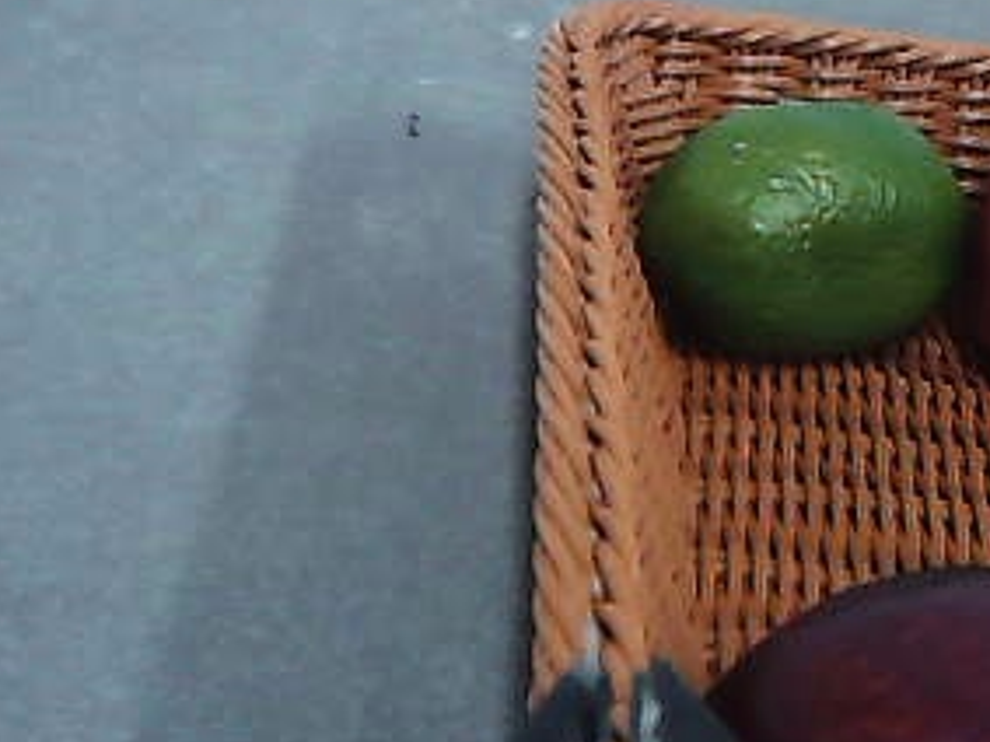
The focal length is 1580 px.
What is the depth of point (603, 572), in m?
0.218
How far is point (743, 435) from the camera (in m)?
0.344
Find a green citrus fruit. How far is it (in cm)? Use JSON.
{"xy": [802, 222], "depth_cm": 33.8}
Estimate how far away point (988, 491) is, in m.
0.341
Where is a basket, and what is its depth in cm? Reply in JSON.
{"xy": [715, 491], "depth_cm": 32.5}
